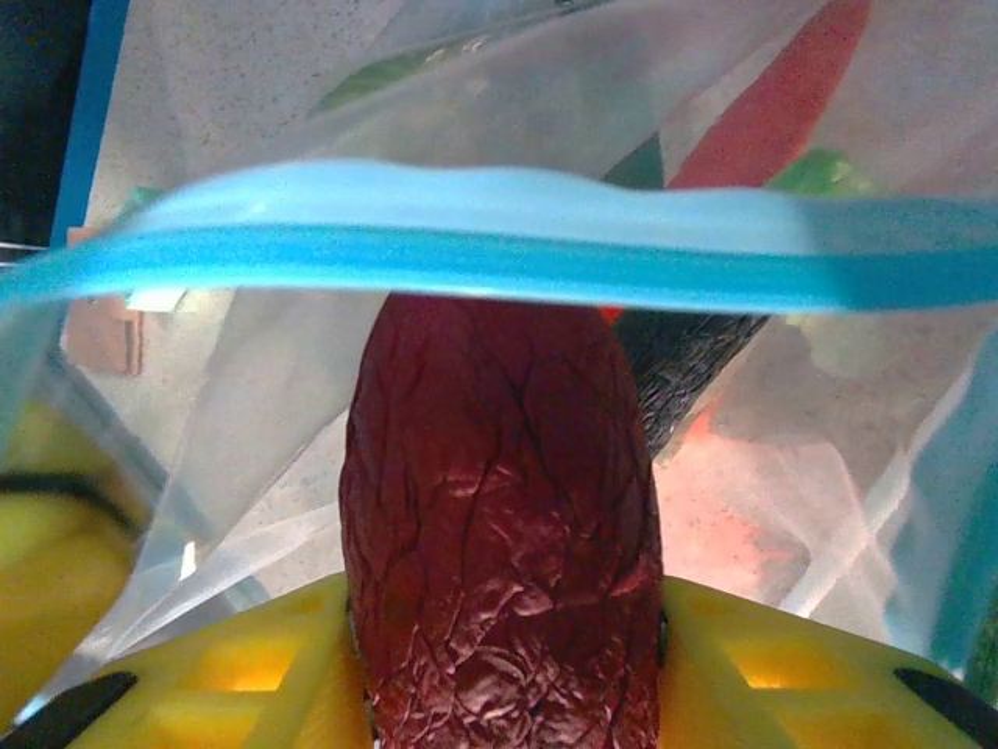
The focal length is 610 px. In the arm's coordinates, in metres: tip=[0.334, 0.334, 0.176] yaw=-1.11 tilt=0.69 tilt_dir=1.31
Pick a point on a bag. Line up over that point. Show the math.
Bag: at (813, 534)
Spot straight below the gripper: (510, 607)
Offset right in the image ≈ 0.028 m
Offset up in the image ≈ -0.025 m (as if seen from straight overhead; perspective puts the point's pixel above the landing spot)
Image right, in the arm's axes = (cos(yaw), sin(yaw)) = (cos(-1.11), sin(-1.11)) = (0.445, -0.896)
Image up, in the arm's axes = (-sin(yaw), cos(yaw)) = (0.896, 0.445)
Move = offset right * image right + offset up * image up = 0.028 * (0.445, -0.896) + (-0.025) * (0.896, 0.445) = (-0.010, -0.036) m
Target = tip + move = (0.334, 0.334) + (-0.010, -0.036) = (0.324, 0.298) m
Distance to move = sqrt((-0.010)^2 + (-0.036)^2) = 0.037 m
Lined up already (within 0.02 m)? 0.037 >= 0.02, so no
